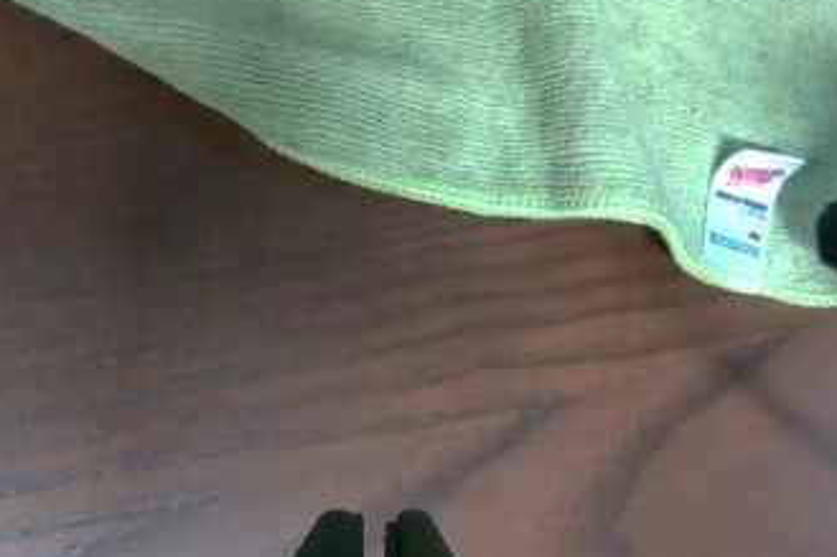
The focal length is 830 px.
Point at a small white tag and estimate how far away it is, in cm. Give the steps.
Pixel: (754, 171)
Endpoints: (722, 269), (763, 154)
Size in the image = sqrt((763 - 722)^2 + (269 - 154)^2) = 122 px
Actual size: about 3.7 cm
Distance = focal length * actual size / size in the image = 830 * 3.7 / 122 = 25.2 cm
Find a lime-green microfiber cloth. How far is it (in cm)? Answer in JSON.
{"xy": [517, 1], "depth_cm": 22.9}
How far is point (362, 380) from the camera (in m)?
0.211
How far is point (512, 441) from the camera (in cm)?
22.0
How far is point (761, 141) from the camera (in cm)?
24.6
